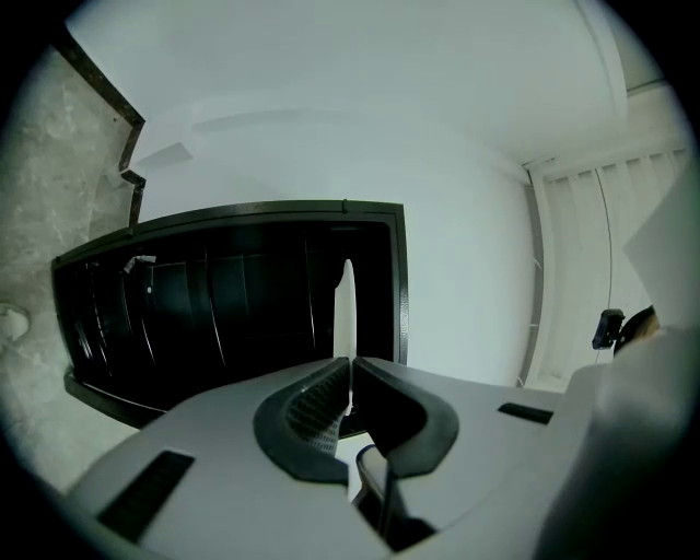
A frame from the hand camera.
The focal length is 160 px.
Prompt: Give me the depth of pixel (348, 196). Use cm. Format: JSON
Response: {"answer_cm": 24.9}

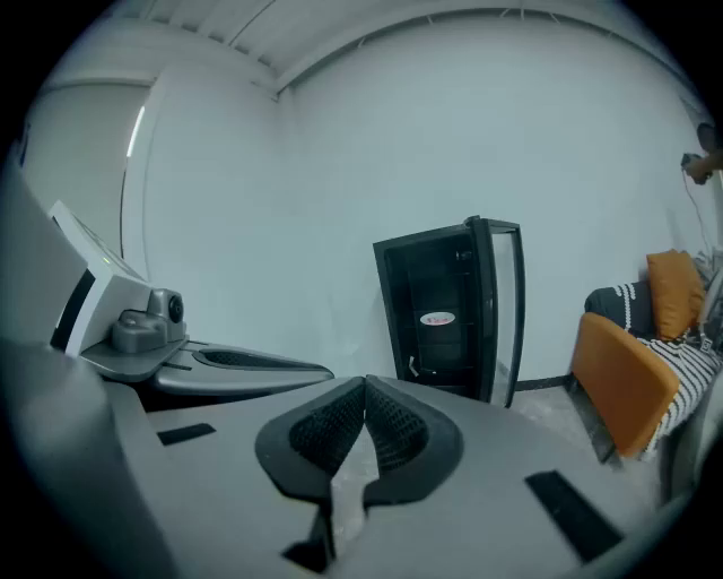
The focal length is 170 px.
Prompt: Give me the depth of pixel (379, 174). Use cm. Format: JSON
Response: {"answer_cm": 89.8}

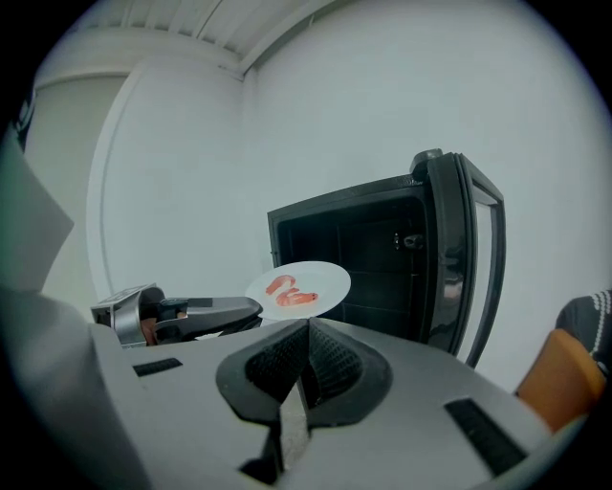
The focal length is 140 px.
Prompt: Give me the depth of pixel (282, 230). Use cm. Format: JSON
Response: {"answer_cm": 38.2}

